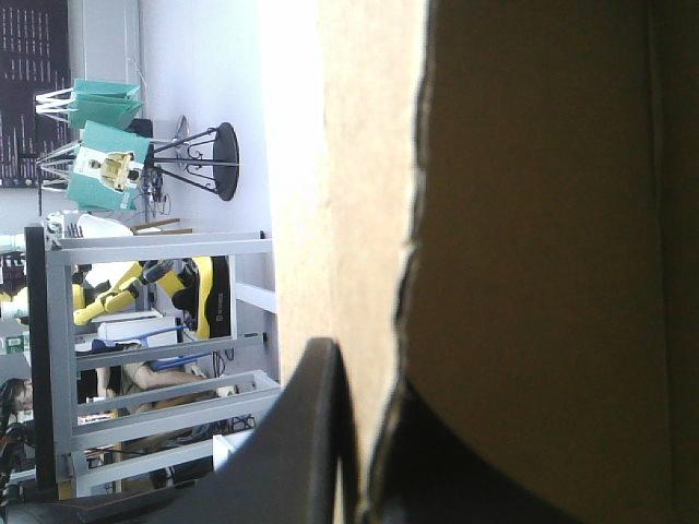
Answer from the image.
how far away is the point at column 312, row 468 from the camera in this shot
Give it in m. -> 0.069 meters
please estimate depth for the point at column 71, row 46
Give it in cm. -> 429.0 centimeters
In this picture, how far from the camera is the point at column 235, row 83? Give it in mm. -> 2785 millimeters
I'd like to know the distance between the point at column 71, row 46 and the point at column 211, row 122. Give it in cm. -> 204.4 centimeters
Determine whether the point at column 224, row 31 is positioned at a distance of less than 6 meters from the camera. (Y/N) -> Y
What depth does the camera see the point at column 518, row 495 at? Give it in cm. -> 6.3 centimeters
